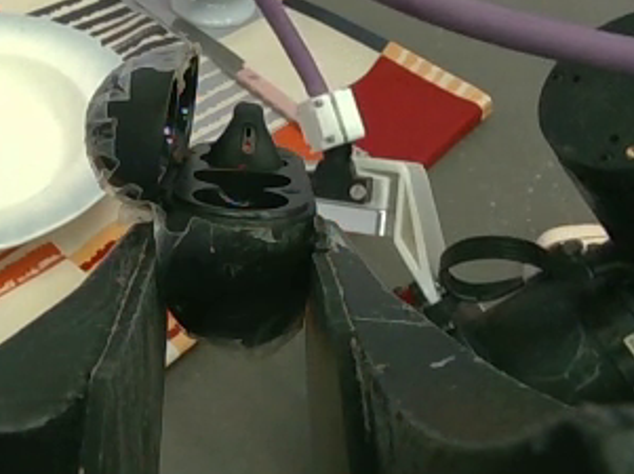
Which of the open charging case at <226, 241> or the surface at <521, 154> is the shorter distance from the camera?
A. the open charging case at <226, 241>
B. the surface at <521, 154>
A.
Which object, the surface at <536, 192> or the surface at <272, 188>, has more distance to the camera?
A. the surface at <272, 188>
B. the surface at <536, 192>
B.
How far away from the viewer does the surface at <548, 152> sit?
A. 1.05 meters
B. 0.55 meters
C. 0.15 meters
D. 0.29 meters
B.
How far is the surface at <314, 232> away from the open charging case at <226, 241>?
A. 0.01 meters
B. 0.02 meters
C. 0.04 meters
B.
